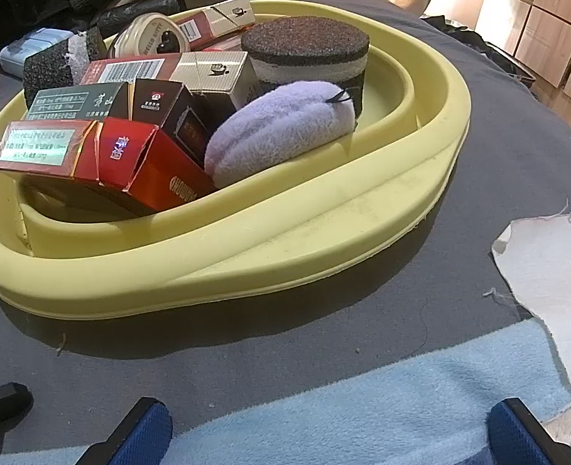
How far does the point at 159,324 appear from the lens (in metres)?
0.17

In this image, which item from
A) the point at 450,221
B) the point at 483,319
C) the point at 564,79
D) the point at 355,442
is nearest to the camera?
the point at 355,442

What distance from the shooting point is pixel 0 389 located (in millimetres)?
123

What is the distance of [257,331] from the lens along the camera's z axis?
0.523ft

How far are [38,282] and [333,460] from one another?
0.394 feet

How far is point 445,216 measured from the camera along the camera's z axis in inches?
8.01

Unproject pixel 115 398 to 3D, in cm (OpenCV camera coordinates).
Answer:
(-7.1, 6.4, 13.9)

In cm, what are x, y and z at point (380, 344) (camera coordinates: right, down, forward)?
(3.9, 4.5, 15.3)

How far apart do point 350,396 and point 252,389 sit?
0.04 metres

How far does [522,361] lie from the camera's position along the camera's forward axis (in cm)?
13.5

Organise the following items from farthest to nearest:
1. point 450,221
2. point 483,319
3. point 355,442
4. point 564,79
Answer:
point 564,79
point 450,221
point 483,319
point 355,442

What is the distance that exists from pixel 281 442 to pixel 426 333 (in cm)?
7.7

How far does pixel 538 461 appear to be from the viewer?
0.07 meters

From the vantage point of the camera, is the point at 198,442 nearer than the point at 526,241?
Yes

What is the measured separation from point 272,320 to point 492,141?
0.21m

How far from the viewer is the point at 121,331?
162 mm

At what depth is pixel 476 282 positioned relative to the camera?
0.17 m

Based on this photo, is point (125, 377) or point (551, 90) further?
point (551, 90)

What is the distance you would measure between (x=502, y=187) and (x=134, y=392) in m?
0.23

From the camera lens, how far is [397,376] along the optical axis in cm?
14.0

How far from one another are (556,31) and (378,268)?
1901mm

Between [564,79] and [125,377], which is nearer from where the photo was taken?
[125,377]

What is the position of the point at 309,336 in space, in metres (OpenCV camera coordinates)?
(0.010, 0.043, 0.156)
